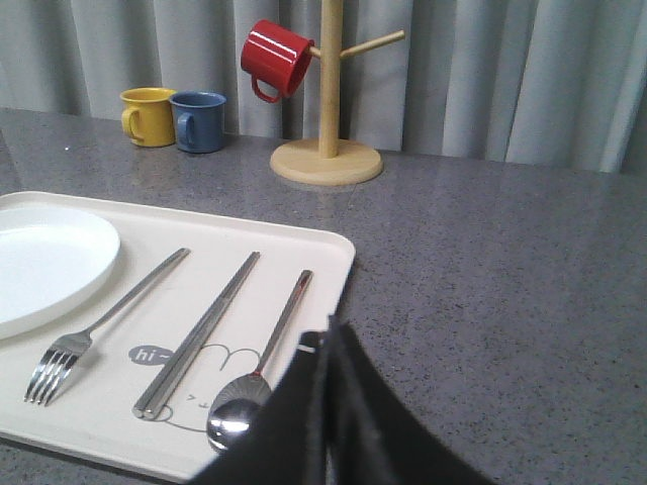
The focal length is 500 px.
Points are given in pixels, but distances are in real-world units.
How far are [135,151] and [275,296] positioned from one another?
382 mm

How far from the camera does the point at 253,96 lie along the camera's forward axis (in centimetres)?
72.2

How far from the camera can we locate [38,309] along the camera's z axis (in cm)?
34.1

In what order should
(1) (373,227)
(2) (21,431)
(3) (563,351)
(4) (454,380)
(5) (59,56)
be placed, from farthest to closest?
1. (5) (59,56)
2. (1) (373,227)
3. (3) (563,351)
4. (4) (454,380)
5. (2) (21,431)

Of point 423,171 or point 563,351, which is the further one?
point 423,171

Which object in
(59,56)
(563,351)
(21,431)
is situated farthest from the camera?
(59,56)

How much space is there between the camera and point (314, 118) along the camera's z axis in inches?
28.94

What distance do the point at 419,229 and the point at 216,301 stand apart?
224 mm

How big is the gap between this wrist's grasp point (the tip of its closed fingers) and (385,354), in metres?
0.24

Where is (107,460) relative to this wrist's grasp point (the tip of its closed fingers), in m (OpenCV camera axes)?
(-0.115, 0.089, 0.147)

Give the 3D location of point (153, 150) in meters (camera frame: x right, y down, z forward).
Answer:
(-0.227, -0.110, 0.679)

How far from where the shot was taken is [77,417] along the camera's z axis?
291 millimetres

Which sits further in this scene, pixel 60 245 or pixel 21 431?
pixel 60 245

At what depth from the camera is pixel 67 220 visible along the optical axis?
0.47 metres

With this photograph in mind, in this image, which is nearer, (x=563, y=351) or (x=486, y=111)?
(x=563, y=351)

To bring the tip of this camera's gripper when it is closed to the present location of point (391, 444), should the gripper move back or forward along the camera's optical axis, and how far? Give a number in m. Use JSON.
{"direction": "back", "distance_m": 0.047}

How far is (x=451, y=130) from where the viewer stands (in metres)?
0.69

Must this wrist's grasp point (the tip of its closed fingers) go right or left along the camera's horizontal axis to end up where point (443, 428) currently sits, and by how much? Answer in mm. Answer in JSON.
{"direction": "right", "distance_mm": 69}

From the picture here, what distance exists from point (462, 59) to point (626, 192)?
10.17 inches

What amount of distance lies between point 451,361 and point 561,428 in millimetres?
75

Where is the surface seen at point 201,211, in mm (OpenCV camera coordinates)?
(-125, -20, 524)

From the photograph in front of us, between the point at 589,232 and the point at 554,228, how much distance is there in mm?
34

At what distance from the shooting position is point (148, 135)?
0.69 metres

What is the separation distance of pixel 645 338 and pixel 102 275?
40.9cm

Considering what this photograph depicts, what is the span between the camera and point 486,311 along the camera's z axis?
0.39 meters

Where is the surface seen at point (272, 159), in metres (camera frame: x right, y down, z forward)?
(-0.062, -0.092, 0.640)

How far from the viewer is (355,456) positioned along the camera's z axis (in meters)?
0.07
